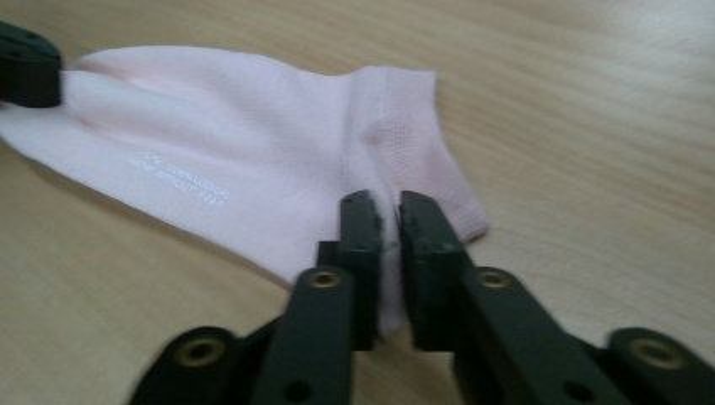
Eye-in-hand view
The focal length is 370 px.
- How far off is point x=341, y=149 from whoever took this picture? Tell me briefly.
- Along the camera's viewing axis, point x=341, y=149 is 0.113 m out.
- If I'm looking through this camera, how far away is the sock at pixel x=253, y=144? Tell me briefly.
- The distance from the camera to the sock at pixel x=253, y=144 is 0.124 m.
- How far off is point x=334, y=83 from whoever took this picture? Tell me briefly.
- Seen from the camera, point x=334, y=83 lies at a depth of 0.135 m.
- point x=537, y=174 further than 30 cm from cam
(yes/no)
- no
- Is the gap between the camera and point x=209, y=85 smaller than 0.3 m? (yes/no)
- yes
